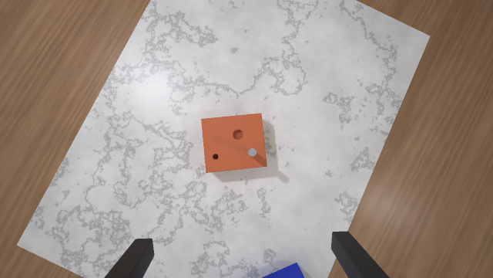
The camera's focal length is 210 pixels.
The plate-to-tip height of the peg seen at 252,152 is 1.5 inches.
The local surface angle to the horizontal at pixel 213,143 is 0°.
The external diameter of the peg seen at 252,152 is 0.3 inches.
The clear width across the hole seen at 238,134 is 0.5 inches.
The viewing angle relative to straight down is 4°.
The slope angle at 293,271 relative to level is 90°.
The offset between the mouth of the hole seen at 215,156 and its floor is 0.4 inches.
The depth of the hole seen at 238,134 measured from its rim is 0.2 inches.
